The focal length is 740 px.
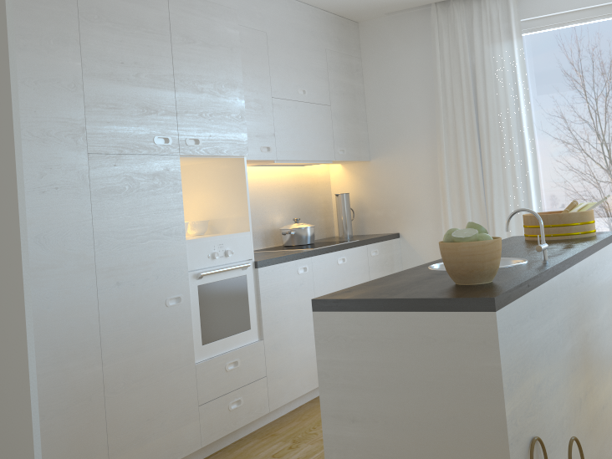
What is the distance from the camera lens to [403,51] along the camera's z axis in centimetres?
581

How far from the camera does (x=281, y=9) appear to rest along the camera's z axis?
4.98 meters

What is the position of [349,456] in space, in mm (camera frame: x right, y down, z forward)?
(135, 702, 2379)

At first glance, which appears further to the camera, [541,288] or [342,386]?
[541,288]

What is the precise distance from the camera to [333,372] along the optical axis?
239 centimetres

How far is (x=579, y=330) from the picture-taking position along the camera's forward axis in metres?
3.04

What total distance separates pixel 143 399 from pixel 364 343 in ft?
4.91

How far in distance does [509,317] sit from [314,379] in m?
2.66

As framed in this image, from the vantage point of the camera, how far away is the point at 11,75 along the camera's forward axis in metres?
1.74

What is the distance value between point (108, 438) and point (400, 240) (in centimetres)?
324

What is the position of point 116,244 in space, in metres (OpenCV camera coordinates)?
(-0.84, 0.06, 3.32)

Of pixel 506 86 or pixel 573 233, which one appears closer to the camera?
pixel 573 233

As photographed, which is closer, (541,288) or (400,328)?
(400,328)

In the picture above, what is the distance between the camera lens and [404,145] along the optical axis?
5874 millimetres

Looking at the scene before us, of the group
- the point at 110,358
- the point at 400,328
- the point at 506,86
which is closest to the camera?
the point at 400,328

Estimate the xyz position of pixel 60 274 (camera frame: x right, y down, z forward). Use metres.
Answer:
(-1.00, 0.18, 3.06)

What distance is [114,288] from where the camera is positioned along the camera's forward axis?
331 cm

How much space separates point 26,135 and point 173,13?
1.15 metres

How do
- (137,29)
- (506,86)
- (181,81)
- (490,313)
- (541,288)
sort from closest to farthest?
(490,313)
(541,288)
(137,29)
(181,81)
(506,86)

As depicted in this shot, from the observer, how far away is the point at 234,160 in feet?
14.0

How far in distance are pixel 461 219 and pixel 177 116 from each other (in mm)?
2681

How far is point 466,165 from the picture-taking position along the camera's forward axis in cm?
556

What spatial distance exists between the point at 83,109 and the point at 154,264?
80 cm
